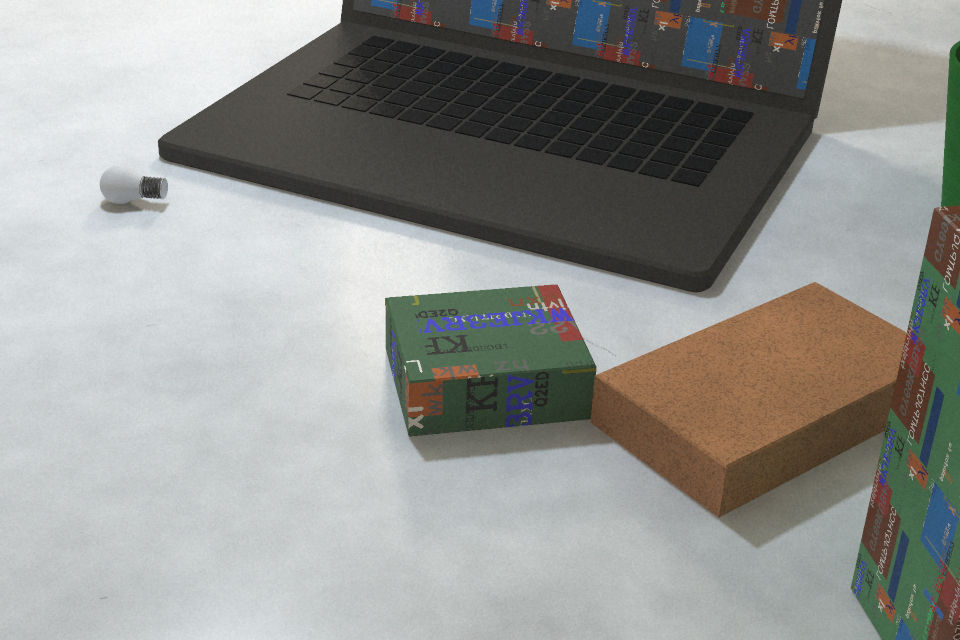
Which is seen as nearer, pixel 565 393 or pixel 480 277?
pixel 565 393

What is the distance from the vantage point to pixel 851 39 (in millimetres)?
1033

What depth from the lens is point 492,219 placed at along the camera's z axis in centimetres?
76.3

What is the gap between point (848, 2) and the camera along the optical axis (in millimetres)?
1099

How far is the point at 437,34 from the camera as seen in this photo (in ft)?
3.201

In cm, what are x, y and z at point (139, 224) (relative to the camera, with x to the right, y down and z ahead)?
(-18.1, -5.1, 77.2)

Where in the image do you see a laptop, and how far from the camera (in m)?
(539,122), 0.866 m

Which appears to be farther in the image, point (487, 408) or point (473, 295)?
point (473, 295)

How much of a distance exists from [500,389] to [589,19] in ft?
1.281

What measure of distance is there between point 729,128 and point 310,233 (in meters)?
0.266

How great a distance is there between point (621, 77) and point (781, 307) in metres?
0.306

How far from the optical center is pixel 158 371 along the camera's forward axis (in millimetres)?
656

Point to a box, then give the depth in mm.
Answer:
(487,359), 620 mm

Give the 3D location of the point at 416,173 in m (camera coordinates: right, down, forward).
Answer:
(-0.035, -0.081, 0.806)

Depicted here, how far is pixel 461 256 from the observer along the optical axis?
75.3cm

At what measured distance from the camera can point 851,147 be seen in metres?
0.880

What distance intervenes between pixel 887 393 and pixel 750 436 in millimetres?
76

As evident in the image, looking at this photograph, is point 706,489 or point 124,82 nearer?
point 706,489

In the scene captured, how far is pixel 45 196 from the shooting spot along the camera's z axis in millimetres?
796
